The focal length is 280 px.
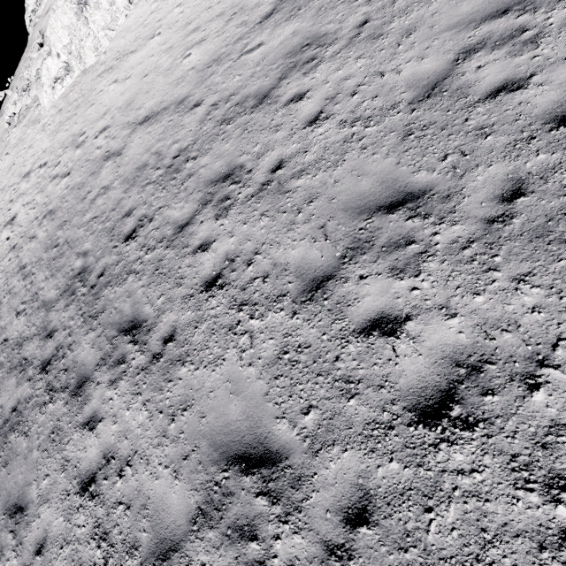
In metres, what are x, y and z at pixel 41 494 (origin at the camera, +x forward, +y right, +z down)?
(5.46, -4.67, 4.09)

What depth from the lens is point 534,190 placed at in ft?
11.3

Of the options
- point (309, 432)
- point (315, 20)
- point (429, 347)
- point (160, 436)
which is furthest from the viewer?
point (315, 20)

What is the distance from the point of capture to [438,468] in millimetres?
2756

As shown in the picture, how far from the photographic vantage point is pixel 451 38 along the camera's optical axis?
518 cm

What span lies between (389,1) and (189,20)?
942 cm

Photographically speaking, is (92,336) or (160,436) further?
(92,336)

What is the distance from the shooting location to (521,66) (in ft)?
14.1

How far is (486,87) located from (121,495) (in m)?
8.62

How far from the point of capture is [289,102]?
22.0 feet

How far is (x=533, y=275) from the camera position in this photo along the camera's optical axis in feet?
10.1

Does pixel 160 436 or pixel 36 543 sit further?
pixel 36 543

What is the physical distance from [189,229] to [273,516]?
5620 mm

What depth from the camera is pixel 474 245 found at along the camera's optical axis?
3488mm

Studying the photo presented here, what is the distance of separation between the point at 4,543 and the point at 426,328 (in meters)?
8.59

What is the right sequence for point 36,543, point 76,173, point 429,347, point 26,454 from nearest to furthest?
point 429,347 < point 36,543 < point 26,454 < point 76,173

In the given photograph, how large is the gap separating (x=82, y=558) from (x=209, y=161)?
814 cm

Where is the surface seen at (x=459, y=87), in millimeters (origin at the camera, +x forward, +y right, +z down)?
(4691, 2925, -3247)

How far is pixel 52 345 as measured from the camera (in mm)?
7836

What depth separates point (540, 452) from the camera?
2.48 m

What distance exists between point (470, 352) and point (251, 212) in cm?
442

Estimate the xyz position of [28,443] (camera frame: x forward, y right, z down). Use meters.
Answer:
(6.48, -5.83, 3.68)

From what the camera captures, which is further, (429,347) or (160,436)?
(160,436)
